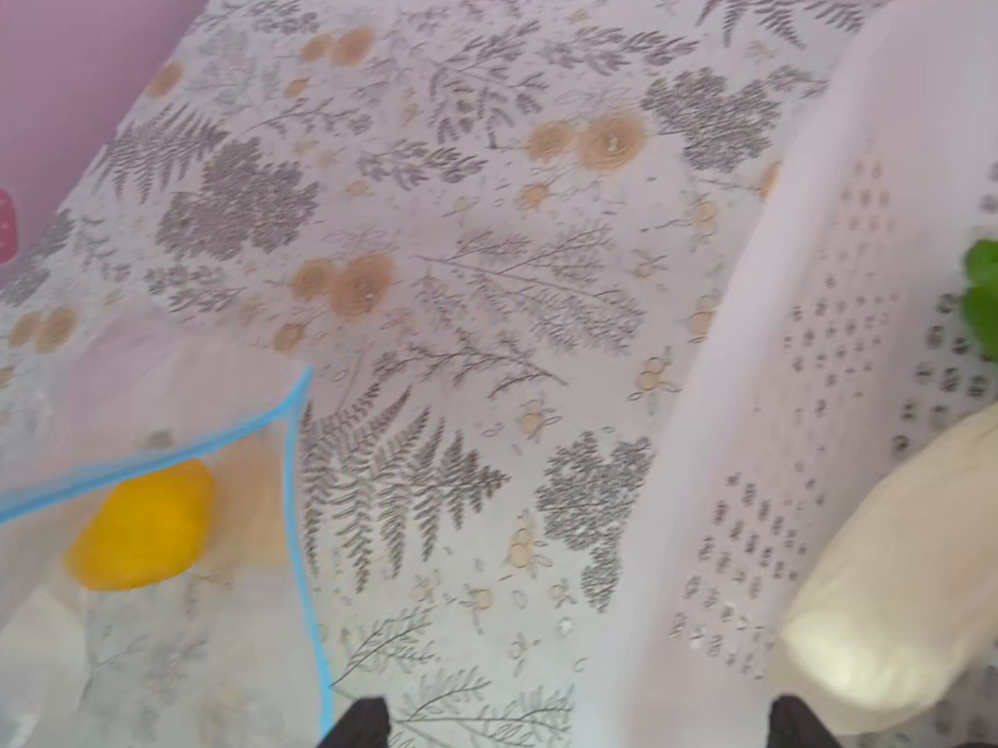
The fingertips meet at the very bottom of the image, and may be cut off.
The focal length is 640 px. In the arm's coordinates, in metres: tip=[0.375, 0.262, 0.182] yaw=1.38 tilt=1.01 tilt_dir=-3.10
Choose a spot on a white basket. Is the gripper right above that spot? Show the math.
White basket: at (711, 410)
Going straight down, the gripper lands at: (672, 740)
Offset right in the picture ≈ 0.019 m
Offset up in the picture ≈ 0.075 m
Picture right, in the arm's axes = (cos(yaw), sin(yaw)) = (cos(1.38), sin(1.38)) = (0.190, 0.982)
Picture up, in the arm's axes = (-sin(yaw), cos(yaw)) = (-0.982, 0.190)
Move = offset right × picture right + offset up × picture up = 0.019 × (0.190, 0.982) + 0.075 × (-0.982, 0.190) = (-0.070, 0.033) m
New position = tip + move = (0.375, 0.262) + (-0.070, 0.033) = (0.305, 0.295) m
Length of the move = √((-0.070)² + 0.033²) = 0.077 m
Lined up (within 0.02 m)? 0.077 ≥ 0.02, so no
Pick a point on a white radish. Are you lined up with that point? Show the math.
White radish: at (948, 548)
Going straight down, the gripper lands at: (672, 740)
Offset right in the picture ≈ 0.079 m
Offset up in the picture ≈ 0.047 m
Picture right, in the arm's axes = (cos(yaw), sin(yaw)) = (cos(1.38), sin(1.38)) = (0.190, 0.982)
Picture up, in the arm's axes = (-sin(yaw), cos(yaw)) = (-0.982, 0.190)
Move = offset right × picture right + offset up × picture up = 0.079 × (0.190, 0.982) + 0.047 × (-0.982, 0.190) = (-0.031, 0.087) m
New position = tip + move = (0.375, 0.262) + (-0.031, 0.087) = (0.344, 0.349) m
Length of the move = √((-0.031)² + 0.087²) = 0.092 m
Lined up (within 0.02 m)? 0.092 ≥ 0.02, so no
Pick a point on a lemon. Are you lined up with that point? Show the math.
Lemon: at (148, 524)
Going straight down, the gripper lands at: (672, 740)
Offset right in the picture ≈ -0.260 m
Offset up in the picture ≈ 0.088 m
Picture right, in the arm's axes = (cos(yaw), sin(yaw)) = (cos(1.38), sin(1.38)) = (0.190, 0.982)
Picture up, in the arm's axes = (-sin(yaw), cos(yaw)) = (-0.982, 0.190)
Move = offset right × picture right + offset up × picture up = -0.260 × (0.190, 0.982) + 0.088 × (-0.982, 0.190) = (-0.136, -0.239) m
New position = tip + move = (0.375, 0.262) + (-0.136, -0.239) = (0.239, 0.023) m
Length of the move = √((-0.136)² + (-0.239)²) = 0.275 m
Lined up (within 0.02 m)? 0.275 ≥ 0.02, so no
